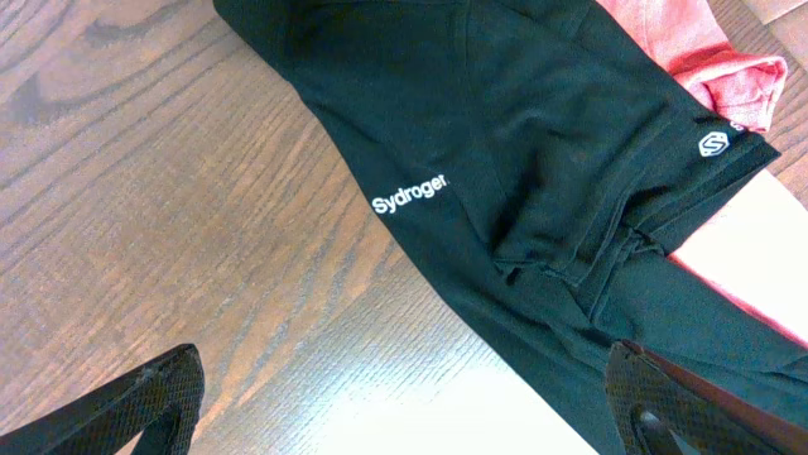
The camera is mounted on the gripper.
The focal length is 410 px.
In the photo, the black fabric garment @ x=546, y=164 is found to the right of the gripper.
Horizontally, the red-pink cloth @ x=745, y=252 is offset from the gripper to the right.
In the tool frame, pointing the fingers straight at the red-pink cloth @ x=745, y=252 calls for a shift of 25.6 centimetres right and 7.2 centimetres down.
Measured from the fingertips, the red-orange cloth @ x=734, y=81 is 33.5 centimetres away.
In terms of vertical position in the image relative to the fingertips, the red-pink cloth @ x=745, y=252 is further up.
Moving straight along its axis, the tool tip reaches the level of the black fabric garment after 21.1 centimetres.
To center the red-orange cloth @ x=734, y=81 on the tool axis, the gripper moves 23.5 centimetres right and 4.5 centimetres up.
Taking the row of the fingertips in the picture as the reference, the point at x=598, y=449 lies below it.
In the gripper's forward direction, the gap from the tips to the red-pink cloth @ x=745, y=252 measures 19.7 centimetres.
